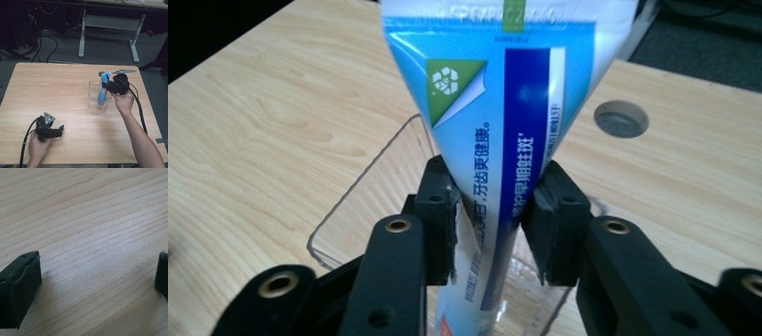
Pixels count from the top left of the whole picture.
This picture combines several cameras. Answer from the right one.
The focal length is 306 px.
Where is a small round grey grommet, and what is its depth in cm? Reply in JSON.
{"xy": [621, 118], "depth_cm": 30.0}
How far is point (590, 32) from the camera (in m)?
0.066
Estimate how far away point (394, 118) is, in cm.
33.2
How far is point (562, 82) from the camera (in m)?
0.069
